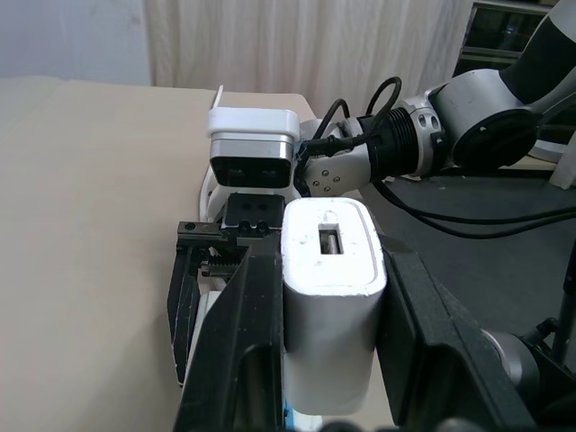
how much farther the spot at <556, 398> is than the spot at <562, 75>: 5.3 centimetres
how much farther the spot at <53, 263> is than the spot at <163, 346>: 4.9 centimetres
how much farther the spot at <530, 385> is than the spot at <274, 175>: 12.2 centimetres
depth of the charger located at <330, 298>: 7.0 centimetres
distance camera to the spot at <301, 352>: 8.0 centimetres
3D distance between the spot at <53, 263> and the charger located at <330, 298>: 25.8 centimetres
